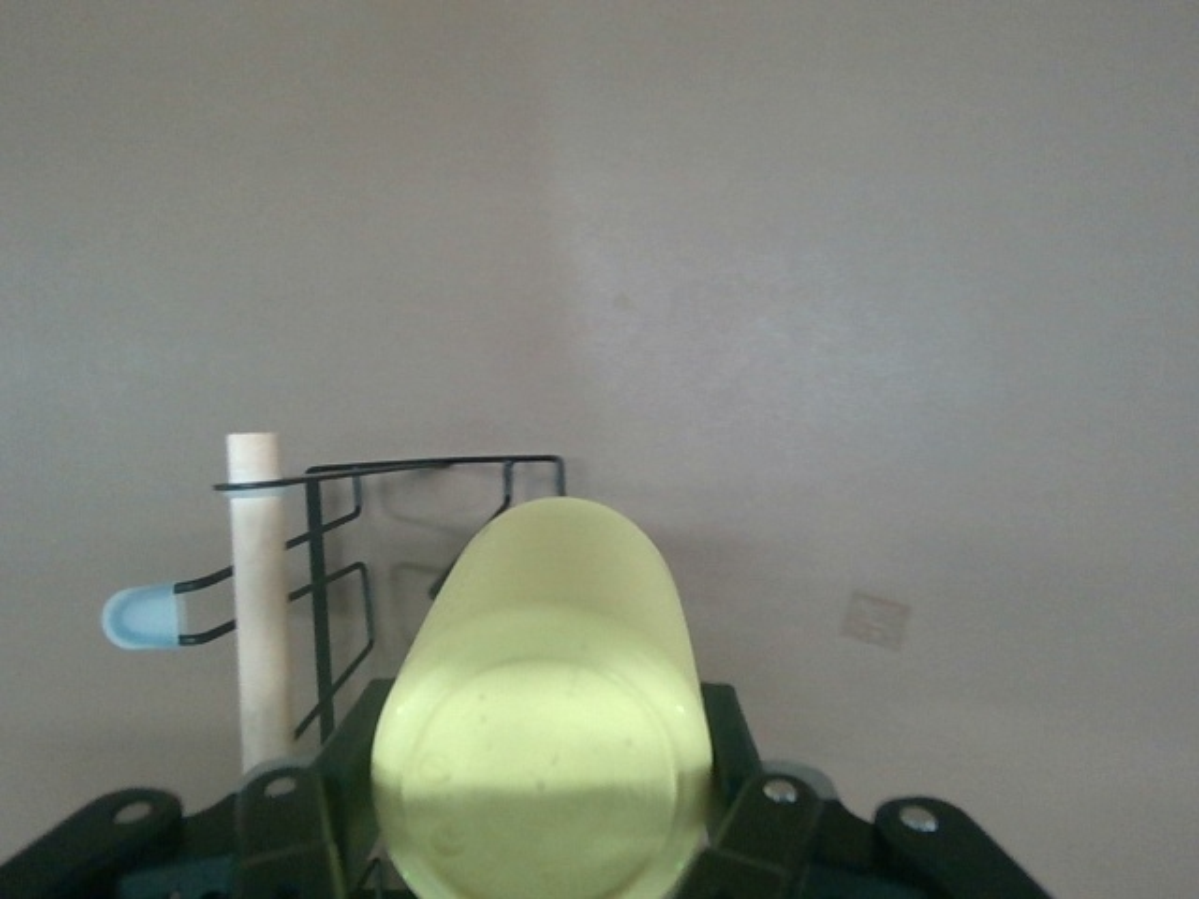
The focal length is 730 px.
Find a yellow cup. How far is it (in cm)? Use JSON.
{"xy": [544, 757], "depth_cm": 12.0}
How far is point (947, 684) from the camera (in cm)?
35.2
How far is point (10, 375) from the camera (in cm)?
39.7
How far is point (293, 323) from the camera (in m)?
0.382
